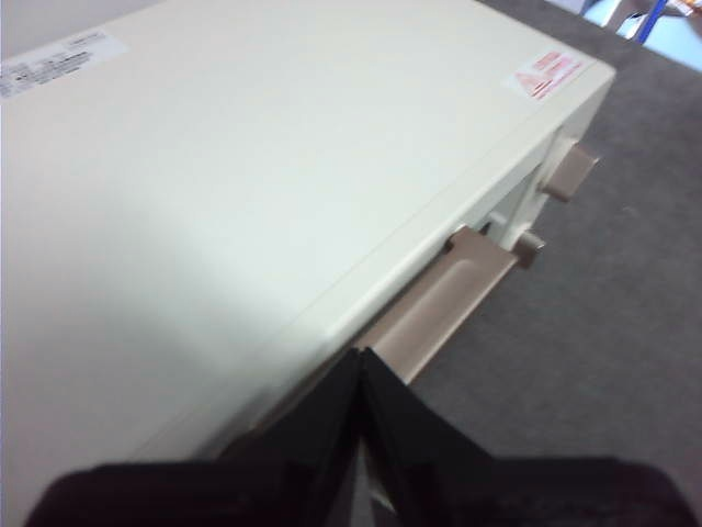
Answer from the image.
- the oven roof offset from the fingertips along pointing direction (cm): 10.8
- wrist image vertical delta from the gripper axis to the oven roof (cm; count up as positive): 3.6
- left or right from the fingertips to the oven roof: left
- distance from camera to the handle (cm): 19.2
- lateral correction for the handle (cm; positive means right): 2.8
